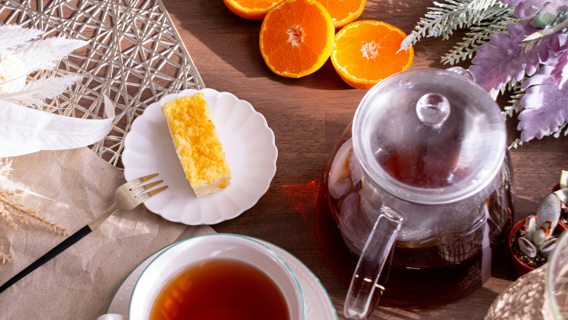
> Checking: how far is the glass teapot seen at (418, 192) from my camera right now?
It's about 13.5 in away.
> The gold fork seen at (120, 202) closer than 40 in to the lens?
Yes.
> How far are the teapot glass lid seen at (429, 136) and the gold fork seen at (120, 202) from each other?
Estimated: 8.4 in.
